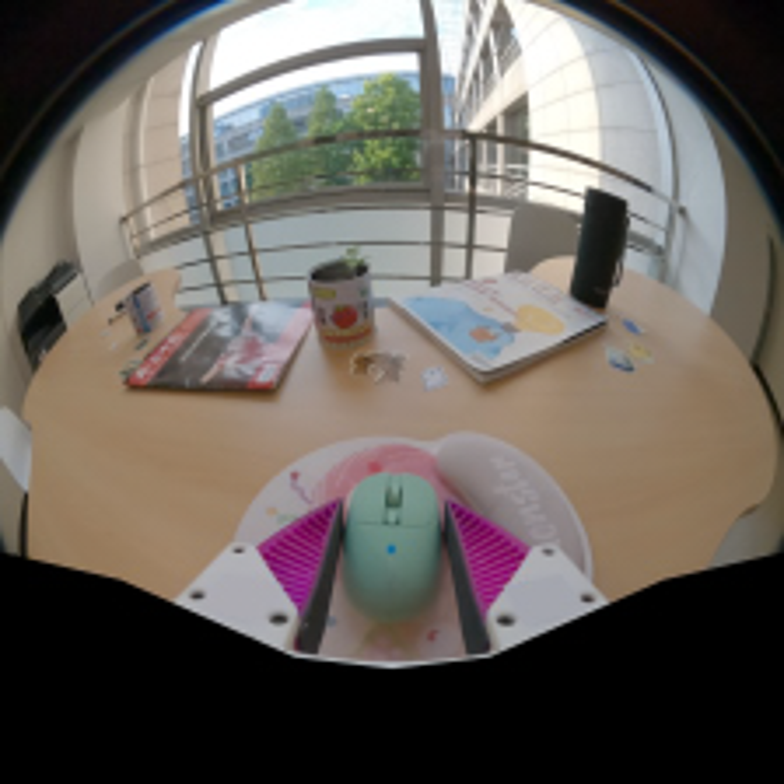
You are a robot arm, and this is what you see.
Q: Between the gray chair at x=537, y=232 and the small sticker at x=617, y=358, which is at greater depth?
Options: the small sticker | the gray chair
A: the gray chair
